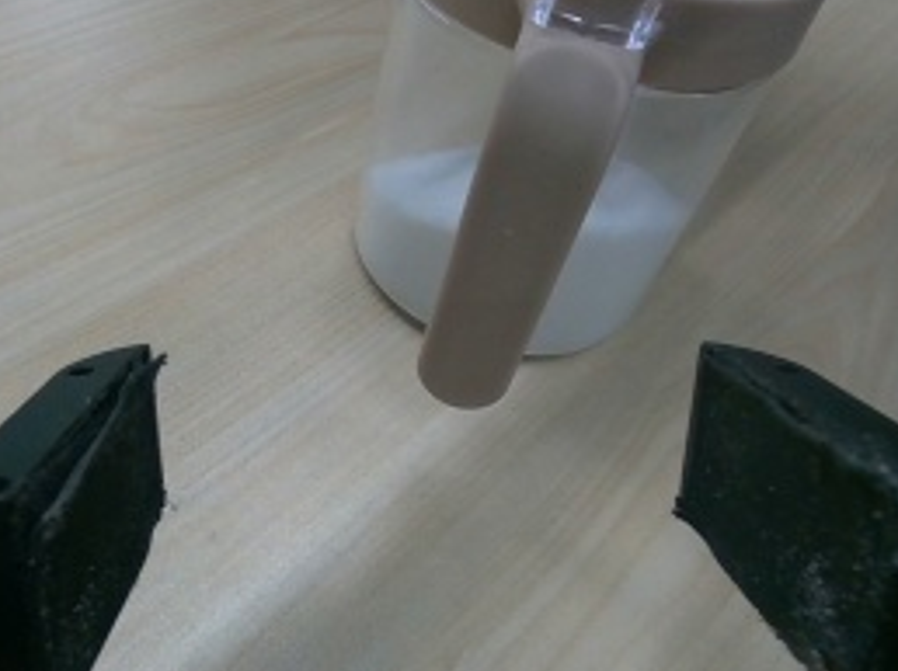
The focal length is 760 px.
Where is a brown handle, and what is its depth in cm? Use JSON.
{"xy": [572, 81], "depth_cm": 10.5}
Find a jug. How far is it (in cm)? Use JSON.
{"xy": [596, 29], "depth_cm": 10.6}
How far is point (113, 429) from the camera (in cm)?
8.1
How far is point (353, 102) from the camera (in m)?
0.25
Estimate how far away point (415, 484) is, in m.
0.16
